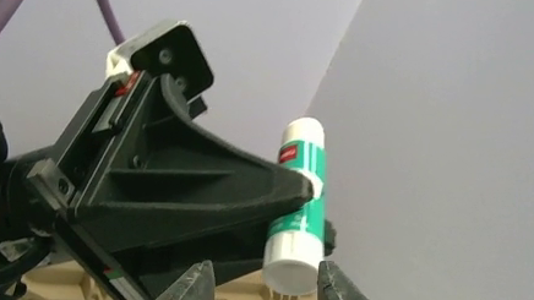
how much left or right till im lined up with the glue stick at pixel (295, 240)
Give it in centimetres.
1.0 centimeters right
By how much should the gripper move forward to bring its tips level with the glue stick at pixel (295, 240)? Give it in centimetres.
1.1 centimeters
